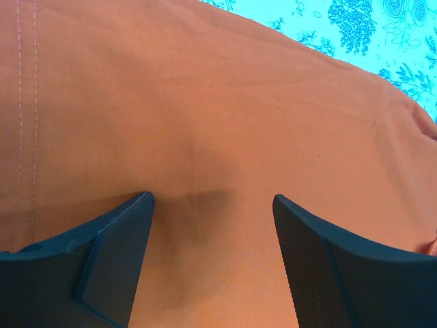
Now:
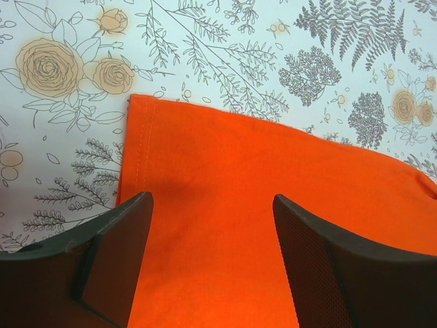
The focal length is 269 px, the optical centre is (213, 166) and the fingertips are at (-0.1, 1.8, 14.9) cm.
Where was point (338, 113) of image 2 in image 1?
[314, 3]
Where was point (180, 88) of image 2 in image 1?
out of view
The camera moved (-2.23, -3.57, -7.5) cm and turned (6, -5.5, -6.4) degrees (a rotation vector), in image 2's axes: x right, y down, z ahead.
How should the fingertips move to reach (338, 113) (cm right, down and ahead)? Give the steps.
Match in image 1: (314, 3)
Lens distortion: small
With the camera's turn undone = (314, 3) rotated by (-6, 5.5, 6.4) degrees = (354, 46)
Parallax in y = 46 - 113 = -67 px
Pixels from centre = 46 - 166 = -120 px
Depth = (focal length * move down - pixels from centre * move ahead) / parallax = (269 * (-3.57) - (-120) * (-7.5)) / (-67) = (-960.33 - 900) / (-67) = -1860.33 / (-67) = 27.8 cm
Right of the camera ~ 13.1 cm
Down from the camera ~ -5.5 cm
From the fingertips = (right, down, depth) - fingertips = (13.1, -5.5, 27.8) - (-0.1, 1.8, 14.9) = (13.2, -7.3, 12.9) cm
Would closing now pinch that exact spot? no
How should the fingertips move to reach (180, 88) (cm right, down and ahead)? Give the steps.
Match in image 1: out of view, so can't triangulate
Estimated depth ~ 21.3 cm
Right of the camera = (x - centre x) * depth / focal length = (180 - 213) * 21.3 / 269 = -2.6 cm
Down from the camera = (y - centre y) * depth / focal length = (88 - 166) * 21.3 / 269 = -6.2 cm
From the fingertips = (right, down, depth) - fingertips = (-2.6, -6.2, 21.3) - (-0.1, 1.8, 14.9) = (-2.5, -8.0, 6.4) cm
Would closing now pinch that exact spot? no
